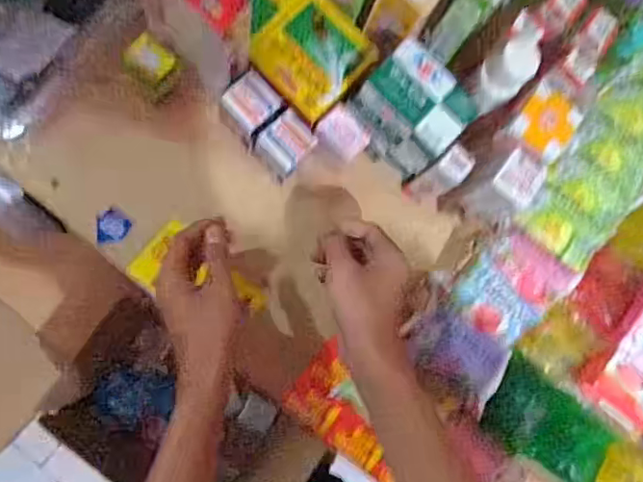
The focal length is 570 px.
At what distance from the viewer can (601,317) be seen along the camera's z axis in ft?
1.91

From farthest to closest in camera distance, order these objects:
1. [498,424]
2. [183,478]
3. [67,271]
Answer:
[67,271] > [498,424] > [183,478]

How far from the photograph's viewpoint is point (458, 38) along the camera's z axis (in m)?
0.51

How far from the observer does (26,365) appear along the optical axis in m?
1.24

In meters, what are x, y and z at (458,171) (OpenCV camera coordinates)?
(0.123, -0.060, 0.519)

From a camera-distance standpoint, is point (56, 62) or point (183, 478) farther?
point (56, 62)

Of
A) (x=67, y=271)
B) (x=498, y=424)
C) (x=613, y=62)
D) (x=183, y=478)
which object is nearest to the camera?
(x=183, y=478)

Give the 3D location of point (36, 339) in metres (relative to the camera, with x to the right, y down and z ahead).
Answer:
(-0.648, 0.226, 1.262)

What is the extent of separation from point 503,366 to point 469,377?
4.2 cm

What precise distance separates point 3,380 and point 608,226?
4.048ft

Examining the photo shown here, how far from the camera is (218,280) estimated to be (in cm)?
47.3

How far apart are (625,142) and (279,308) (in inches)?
15.36

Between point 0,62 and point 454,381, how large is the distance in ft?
1.67

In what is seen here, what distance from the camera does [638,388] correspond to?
56.2 cm

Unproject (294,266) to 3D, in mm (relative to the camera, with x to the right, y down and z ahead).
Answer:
(-27, 27, 558)

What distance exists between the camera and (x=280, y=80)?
1.786ft

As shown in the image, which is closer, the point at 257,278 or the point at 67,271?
the point at 257,278

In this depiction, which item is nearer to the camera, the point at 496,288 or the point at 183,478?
the point at 183,478

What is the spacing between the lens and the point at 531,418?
1.759 ft

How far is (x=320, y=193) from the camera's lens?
581mm

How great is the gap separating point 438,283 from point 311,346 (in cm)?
14.2

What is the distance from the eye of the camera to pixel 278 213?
57.1 cm

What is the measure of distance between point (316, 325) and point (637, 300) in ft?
1.09
